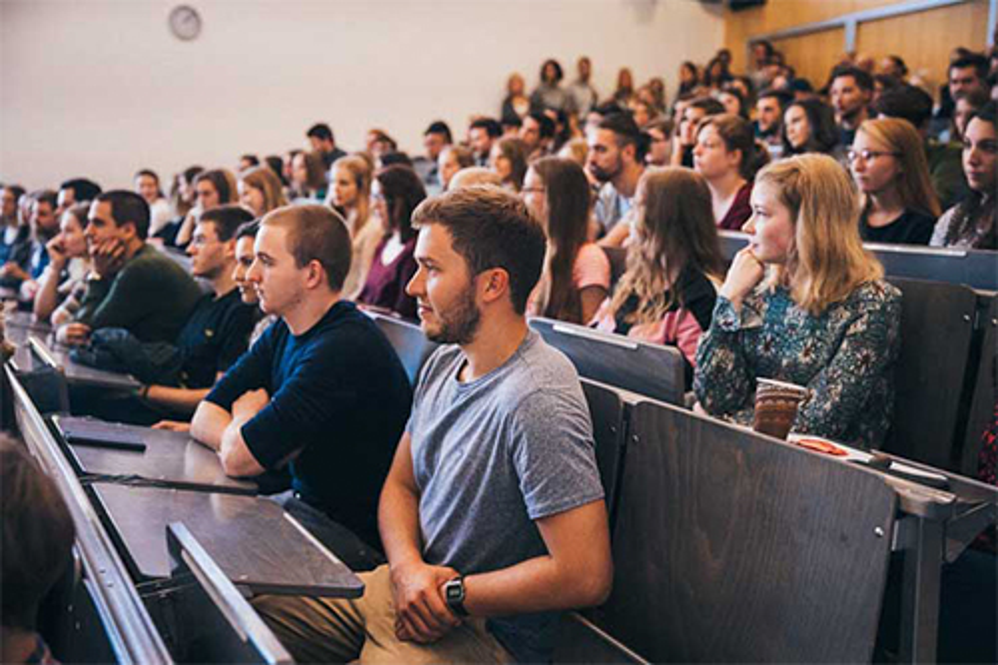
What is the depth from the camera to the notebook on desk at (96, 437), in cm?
214.6
